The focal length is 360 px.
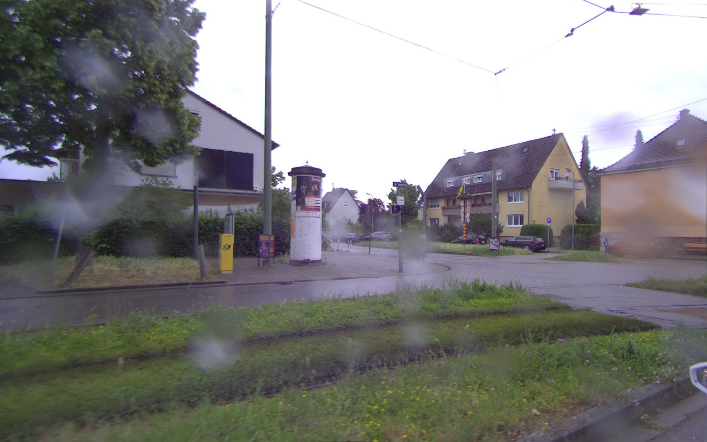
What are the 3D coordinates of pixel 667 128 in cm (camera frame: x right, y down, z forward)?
(2611, -765, 3037)

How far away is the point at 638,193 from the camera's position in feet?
98.4

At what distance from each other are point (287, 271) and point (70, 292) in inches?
239

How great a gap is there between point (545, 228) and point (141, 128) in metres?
37.7

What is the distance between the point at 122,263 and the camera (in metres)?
12.6

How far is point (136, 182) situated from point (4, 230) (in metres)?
6.95

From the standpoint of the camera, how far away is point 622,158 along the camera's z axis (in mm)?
31543

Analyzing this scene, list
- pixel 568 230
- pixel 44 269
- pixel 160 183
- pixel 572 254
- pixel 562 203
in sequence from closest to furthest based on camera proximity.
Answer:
1. pixel 44 269
2. pixel 160 183
3. pixel 572 254
4. pixel 568 230
5. pixel 562 203

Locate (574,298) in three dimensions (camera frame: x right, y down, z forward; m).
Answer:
(4.87, 1.59, 8.07)

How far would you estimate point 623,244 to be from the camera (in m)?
27.0

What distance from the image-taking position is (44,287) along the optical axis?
8713 mm

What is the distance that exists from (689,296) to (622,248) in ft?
73.6

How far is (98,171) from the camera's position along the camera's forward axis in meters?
11.9

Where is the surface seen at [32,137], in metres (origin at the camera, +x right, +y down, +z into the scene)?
(-10.45, -2.66, 11.70)

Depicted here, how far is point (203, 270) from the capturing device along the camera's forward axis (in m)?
12.0

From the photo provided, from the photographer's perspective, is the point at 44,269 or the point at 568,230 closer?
the point at 44,269

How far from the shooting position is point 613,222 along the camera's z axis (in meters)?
31.5

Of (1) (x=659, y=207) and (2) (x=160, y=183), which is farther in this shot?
(1) (x=659, y=207)

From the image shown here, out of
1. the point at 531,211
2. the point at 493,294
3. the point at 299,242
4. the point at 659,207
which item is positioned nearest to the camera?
the point at 493,294

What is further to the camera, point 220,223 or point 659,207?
point 659,207

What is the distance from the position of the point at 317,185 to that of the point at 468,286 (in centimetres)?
959

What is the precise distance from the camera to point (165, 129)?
12.2 m

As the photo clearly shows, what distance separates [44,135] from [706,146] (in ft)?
132
